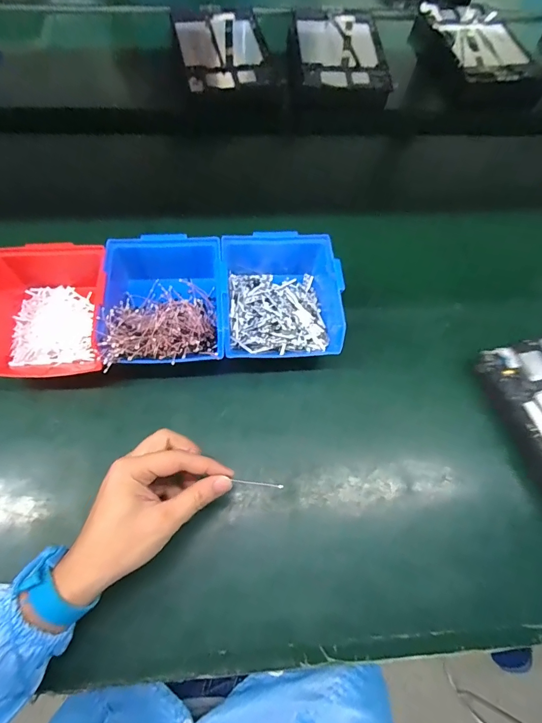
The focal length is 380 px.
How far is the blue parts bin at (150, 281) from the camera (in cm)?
41.7
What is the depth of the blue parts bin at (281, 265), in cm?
43.1
